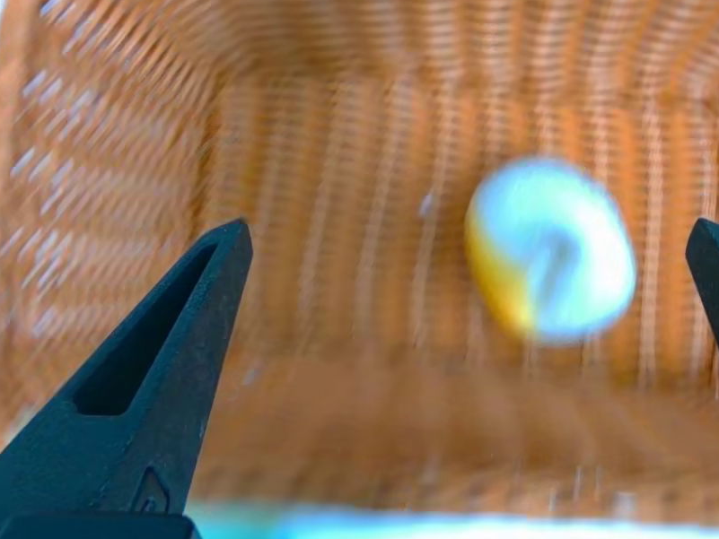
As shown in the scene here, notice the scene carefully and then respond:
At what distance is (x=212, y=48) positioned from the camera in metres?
0.26

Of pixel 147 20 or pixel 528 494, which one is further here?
pixel 147 20

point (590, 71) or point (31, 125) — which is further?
point (590, 71)

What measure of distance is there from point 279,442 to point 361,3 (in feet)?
0.55

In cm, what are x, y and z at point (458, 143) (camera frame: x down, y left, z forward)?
(-5.7, -4.5, 26.0)

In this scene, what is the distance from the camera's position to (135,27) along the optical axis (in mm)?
230

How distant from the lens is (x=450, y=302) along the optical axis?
0.25 meters

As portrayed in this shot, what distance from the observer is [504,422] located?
20.0cm

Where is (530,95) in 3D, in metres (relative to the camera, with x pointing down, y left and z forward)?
(-0.080, -0.078, 0.259)

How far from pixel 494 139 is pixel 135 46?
0.15m

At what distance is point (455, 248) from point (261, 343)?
94 mm

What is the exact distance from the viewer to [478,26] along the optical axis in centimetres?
23.1

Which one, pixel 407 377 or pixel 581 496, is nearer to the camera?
pixel 581 496

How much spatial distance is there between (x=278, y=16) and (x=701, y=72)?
18.1 cm

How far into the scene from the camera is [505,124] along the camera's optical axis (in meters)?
0.26

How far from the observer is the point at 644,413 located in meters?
0.21

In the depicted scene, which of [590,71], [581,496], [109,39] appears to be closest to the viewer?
[581,496]

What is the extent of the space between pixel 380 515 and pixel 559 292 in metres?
0.11

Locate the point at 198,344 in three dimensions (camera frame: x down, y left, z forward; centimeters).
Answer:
(1.2, 2.5, 9.3)

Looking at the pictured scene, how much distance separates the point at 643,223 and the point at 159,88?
0.701 feet

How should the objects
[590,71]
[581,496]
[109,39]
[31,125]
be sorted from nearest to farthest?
[581,496] → [31,125] → [109,39] → [590,71]

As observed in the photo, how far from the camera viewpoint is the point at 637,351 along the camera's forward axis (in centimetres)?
23.9

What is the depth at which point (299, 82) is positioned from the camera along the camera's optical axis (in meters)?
0.27
